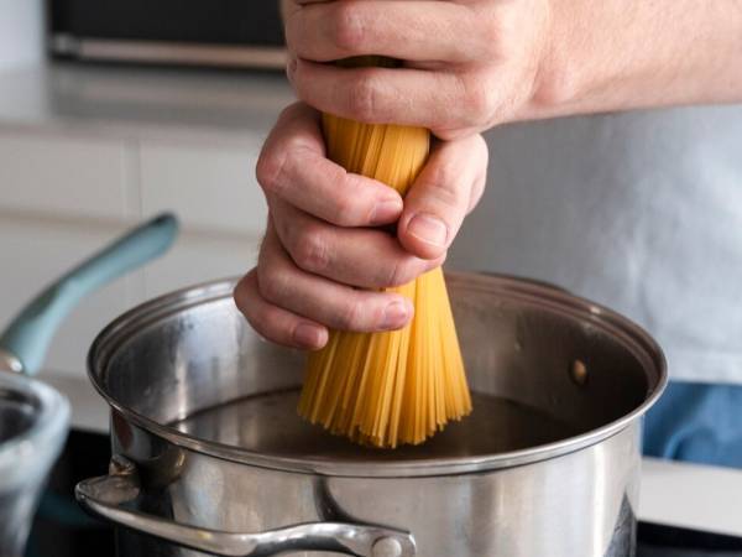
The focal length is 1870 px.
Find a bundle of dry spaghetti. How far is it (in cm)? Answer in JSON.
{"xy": [396, 359], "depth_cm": 81.4}
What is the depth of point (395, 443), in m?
0.812
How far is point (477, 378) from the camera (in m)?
0.891
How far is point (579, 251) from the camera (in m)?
1.044
